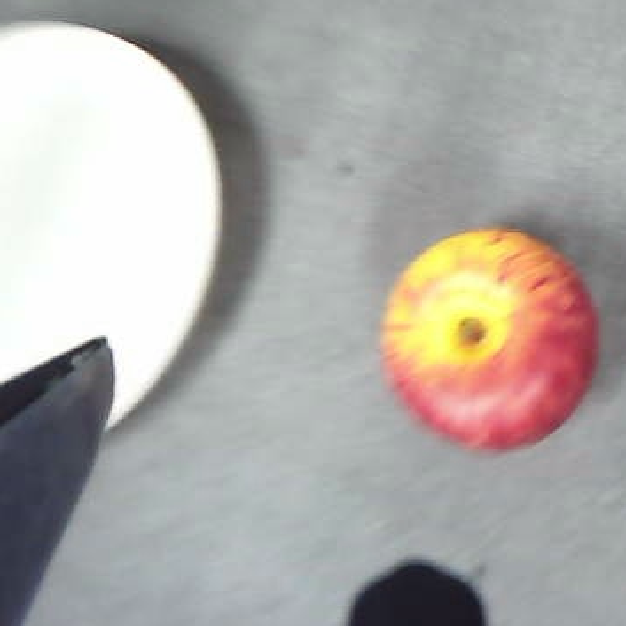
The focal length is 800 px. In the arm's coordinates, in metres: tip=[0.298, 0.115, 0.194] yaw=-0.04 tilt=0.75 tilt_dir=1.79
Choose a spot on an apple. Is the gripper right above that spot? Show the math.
Apple: at (490, 336)
Going straight down, the gripper lands at: (494, 424)
Error right in the picture ≈ 0.000 m
Error up in the picture ≈ 0.027 m
Picture right, in the arm's axes = (cos(yaw), sin(yaw)) = (cos(-0.04), sin(-0.04)) = (0.999, -0.040)
Picture up, in the arm's axes = (-sin(yaw), cos(yaw)) = (0.040, 0.999)
Move = error right * picture right + error up * picture up = 0.000 * (0.999, -0.040) + 0.027 * (0.040, 0.999) = (0.001, 0.027) m
Goal = tip + move = (0.298, 0.115) + (0.001, 0.027) = (0.299, 0.142) m
Length of the move = sqrt(0.001^2 + 0.027^2) = 0.027 m
Lined up (within 0.02 m)? 0.027 >= 0.02, so no
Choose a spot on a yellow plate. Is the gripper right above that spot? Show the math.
Yellow plate: at (13, 215)
Going straight down, the gripper lands at: (494, 424)
Error right in the picture ≈ -0.228 m
Error up in the picture ≈ 0.100 m
Picture right, in the arm's axes = (cos(yaw), sin(yaw)) = (cos(-0.04), sin(-0.04)) = (0.999, -0.040)
Picture up, in the arm's axes = (-sin(yaw), cos(yaw)) = (0.040, 0.999)
Move = error right * picture right + error up * picture up = -0.228 * (0.999, -0.040) + 0.100 * (0.040, 0.999) = (-0.224, 0.109) m
Goal = tip + move = (0.298, 0.115) + (-0.224, 0.109) = (0.074, 0.224) m
Length of the move = sqrt((-0.224)^2 + 0.109^2) = 0.249 m
Lined up (within 0.02 m)? 0.249 >= 0.02, so no
